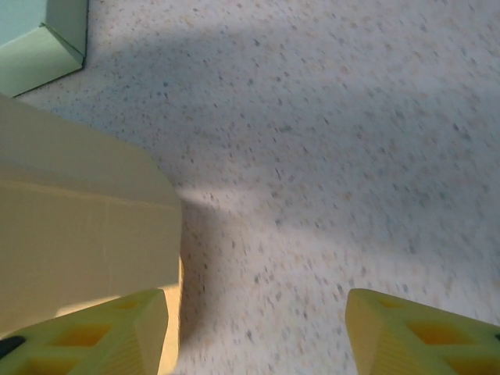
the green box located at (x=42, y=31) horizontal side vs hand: left
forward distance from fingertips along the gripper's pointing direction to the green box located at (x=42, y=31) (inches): 8
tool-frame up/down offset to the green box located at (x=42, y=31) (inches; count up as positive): 3
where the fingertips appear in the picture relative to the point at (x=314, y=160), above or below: below
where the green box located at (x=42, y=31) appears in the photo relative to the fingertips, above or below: above
